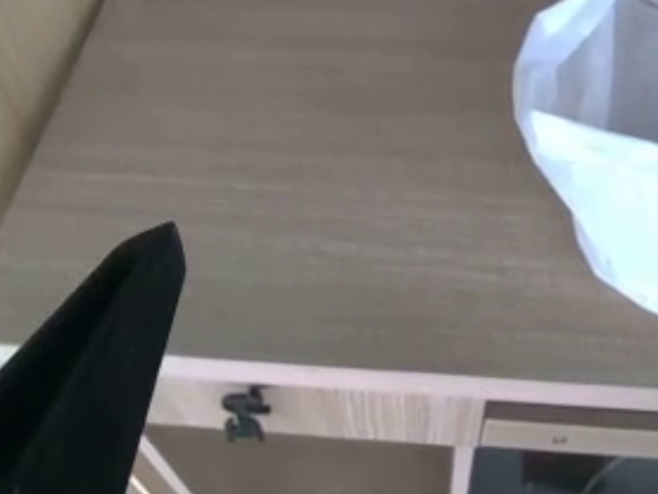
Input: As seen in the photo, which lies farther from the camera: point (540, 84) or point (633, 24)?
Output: point (633, 24)
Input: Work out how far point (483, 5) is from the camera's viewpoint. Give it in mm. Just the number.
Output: 630
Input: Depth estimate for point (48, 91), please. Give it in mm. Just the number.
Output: 609
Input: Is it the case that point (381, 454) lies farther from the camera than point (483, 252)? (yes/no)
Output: yes
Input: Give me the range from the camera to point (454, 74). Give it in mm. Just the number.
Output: 585
